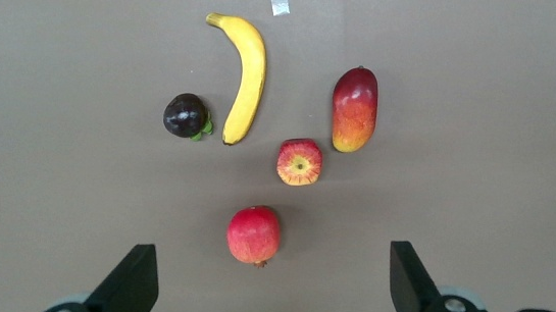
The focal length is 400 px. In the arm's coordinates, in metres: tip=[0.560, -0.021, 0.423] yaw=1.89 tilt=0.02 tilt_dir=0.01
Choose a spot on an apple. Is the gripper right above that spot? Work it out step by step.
Apple: pixel (301, 156)
Going straight down, the gripper lands at: (296, 113)
Gap right in the image ~ 0.007 m
Gap up in the image ~ -0.052 m
Image right, in the arm's axes = (cos(yaw), sin(yaw)) = (cos(1.89), sin(1.89)) = (-0.314, 0.949)
Image up, in the arm's axes = (-sin(yaw), cos(yaw)) = (-0.949, -0.314)
Move = gap right * image right + gap up * image up = 0.007 * (-0.314, 0.949) + (-0.052) * (-0.949, -0.314) = (0.047, 0.023) m
New position = tip + move = (0.560, -0.021) + (0.047, 0.023) = (0.607, 0.002) m
Length of the move = sqrt(0.047**2 + 0.023**2) = 0.052 m
Lined up (within 0.02 m)? 0.052 >= 0.02, so no
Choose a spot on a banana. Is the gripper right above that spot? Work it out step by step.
Banana: pixel (240, 31)
Going straight down, the gripper lands at: (296, 113)
Gap right in the image ~ -0.075 m
Gap up in the image ~ 0.122 m
Image right, in the arm's axes = (cos(yaw), sin(yaw)) = (cos(1.89), sin(1.89)) = (-0.314, 0.949)
Image up, in the arm's axes = (-sin(yaw), cos(yaw)) = (-0.949, -0.314)
Move = gap right * image right + gap up * image up = -0.075 * (-0.314, 0.949) + 0.122 * (-0.949, -0.314) = (-0.092, -0.109) m
New position = tip + move = (0.560, -0.021) + (-0.092, -0.109) = (0.468, -0.130) m
Length of the move = sqrt((-0.092)**2 + (-0.109)**2) = 0.143 m
Lined up (within 0.02 m)? 0.143 >= 0.02, so no
